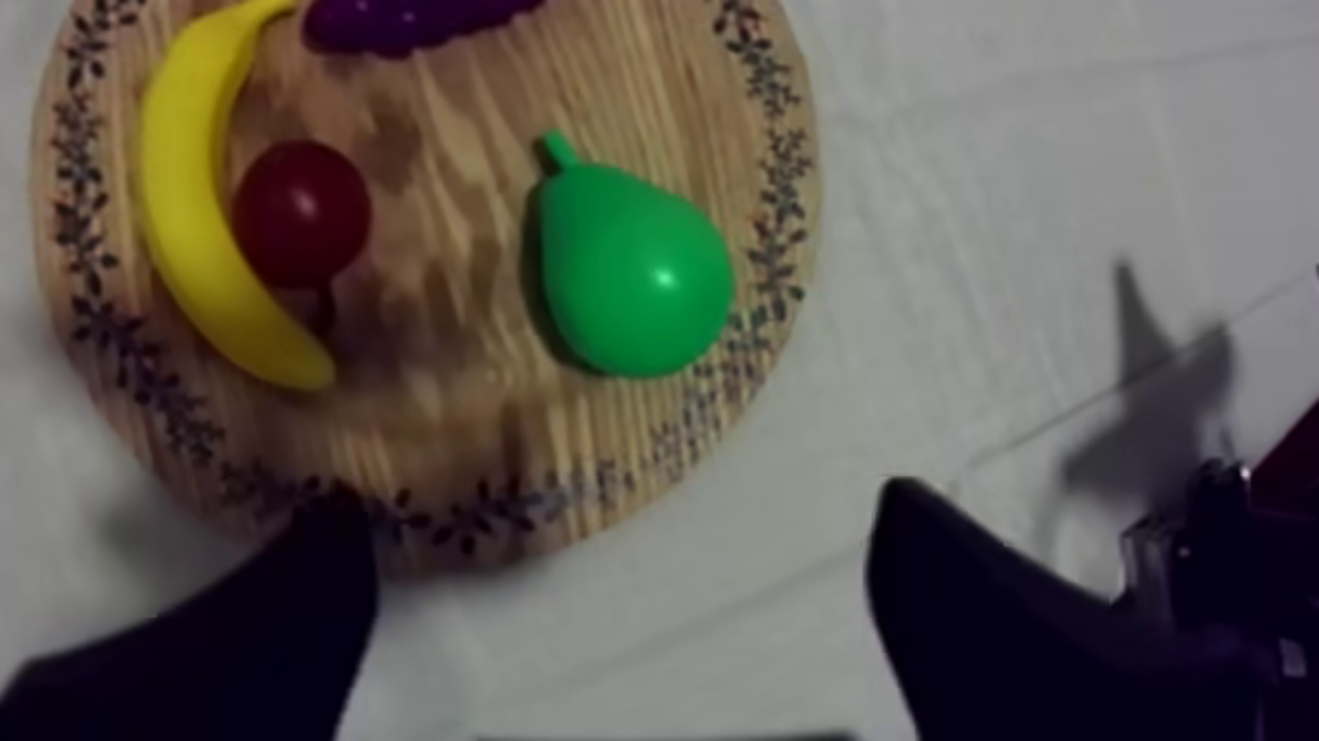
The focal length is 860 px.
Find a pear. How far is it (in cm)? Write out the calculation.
Pixel: (631, 270)
Endpoints: (536, 231), (723, 326)
Size in pixels = sqrt((723 - 536)^2 + (326 - 231)^2) = 210 px
Actual size: about 7.7 cm
Depth = focal length * actual size / size in pixels = 860 * 7.7 / 210 = 31.5 cm
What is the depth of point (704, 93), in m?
0.361
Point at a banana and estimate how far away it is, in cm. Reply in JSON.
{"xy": [192, 243], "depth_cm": 27.3}
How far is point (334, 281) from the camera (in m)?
0.322
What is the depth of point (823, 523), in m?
0.369
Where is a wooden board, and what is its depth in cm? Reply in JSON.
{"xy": [453, 431], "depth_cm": 33.0}
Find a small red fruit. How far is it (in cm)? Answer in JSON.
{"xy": [301, 215], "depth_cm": 27.7}
